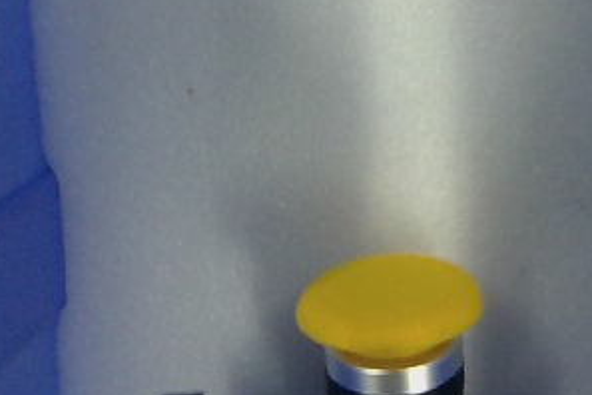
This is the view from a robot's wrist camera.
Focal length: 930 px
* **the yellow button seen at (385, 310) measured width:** 0.040 metres
